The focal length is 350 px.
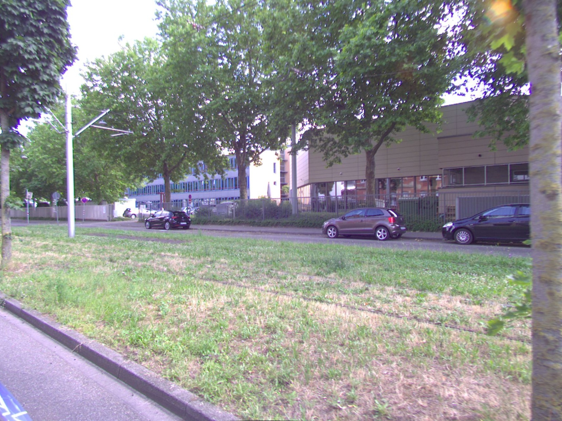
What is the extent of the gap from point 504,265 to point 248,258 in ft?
19.4

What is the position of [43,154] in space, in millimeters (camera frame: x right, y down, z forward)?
(-27185, -6263, 39060)

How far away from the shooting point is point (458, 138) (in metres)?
20.2

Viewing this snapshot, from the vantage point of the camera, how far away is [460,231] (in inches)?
522

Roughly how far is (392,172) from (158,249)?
20471mm

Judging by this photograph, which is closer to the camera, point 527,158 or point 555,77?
point 555,77

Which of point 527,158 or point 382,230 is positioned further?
point 527,158

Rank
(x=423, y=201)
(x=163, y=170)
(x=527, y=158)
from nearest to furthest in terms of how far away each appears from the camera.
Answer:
(x=527, y=158) < (x=423, y=201) < (x=163, y=170)

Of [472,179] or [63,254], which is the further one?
[472,179]

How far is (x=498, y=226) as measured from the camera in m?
12.6

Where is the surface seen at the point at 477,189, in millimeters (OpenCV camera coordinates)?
(10834, -1094, 19708)

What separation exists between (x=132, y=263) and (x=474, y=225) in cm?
1157

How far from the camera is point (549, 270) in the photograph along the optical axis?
24.1 ft

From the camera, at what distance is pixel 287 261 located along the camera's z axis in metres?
8.81

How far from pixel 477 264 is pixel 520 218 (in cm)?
558

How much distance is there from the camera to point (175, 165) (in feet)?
132

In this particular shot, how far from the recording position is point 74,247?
1292 centimetres

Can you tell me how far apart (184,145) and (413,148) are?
17737 mm

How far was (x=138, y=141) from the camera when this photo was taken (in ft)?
99.4

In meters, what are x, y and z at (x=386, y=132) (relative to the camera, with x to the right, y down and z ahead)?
(6.64, -4.78, 22.37)

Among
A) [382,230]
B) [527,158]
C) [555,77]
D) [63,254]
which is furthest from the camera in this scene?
[527,158]

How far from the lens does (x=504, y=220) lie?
1242cm

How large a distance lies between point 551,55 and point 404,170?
26.1 metres
